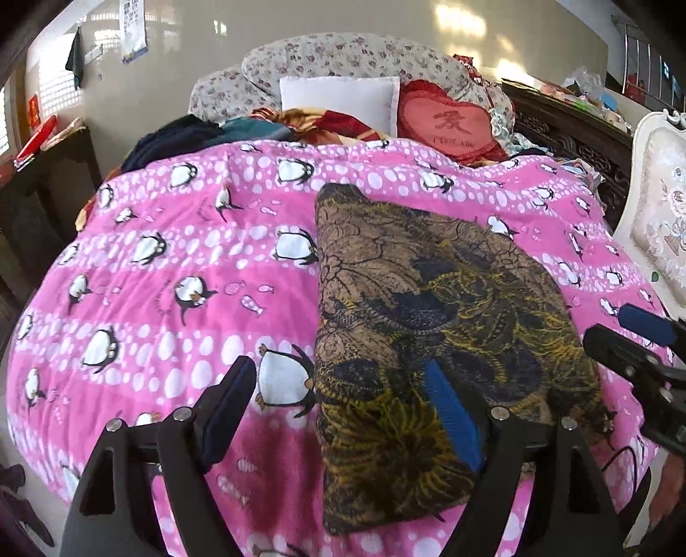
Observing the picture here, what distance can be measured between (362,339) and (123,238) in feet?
1.07

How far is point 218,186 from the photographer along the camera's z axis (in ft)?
0.98

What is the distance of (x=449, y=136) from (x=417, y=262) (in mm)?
743

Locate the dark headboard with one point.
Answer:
(570,137)

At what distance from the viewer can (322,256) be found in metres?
0.20

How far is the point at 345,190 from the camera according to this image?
0.26 meters

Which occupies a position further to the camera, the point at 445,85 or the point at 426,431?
the point at 445,85

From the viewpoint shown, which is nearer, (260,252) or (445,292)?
(445,292)

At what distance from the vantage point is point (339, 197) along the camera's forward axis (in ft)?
0.80

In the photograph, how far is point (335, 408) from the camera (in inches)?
4.93

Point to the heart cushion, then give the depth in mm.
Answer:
[446, 124], 690 mm

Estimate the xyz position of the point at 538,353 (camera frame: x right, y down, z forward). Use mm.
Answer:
(145, 48, 149)

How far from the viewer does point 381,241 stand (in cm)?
19.5

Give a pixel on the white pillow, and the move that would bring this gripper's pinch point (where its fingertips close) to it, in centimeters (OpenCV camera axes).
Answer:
(339, 101), offset (-0.6, -61.6, 53.9)

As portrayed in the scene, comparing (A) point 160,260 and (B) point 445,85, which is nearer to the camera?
(A) point 160,260

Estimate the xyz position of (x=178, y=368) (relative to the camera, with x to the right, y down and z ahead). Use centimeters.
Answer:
(-11.6, 5.7, 15.6)

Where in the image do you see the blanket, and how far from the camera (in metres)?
[172, 274], 0.222 metres

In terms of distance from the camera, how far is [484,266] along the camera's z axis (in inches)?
8.00

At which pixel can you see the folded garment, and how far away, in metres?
[429,300], 0.169 metres

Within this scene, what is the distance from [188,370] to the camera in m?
0.15

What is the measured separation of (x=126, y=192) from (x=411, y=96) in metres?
0.90

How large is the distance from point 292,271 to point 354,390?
12.8 cm
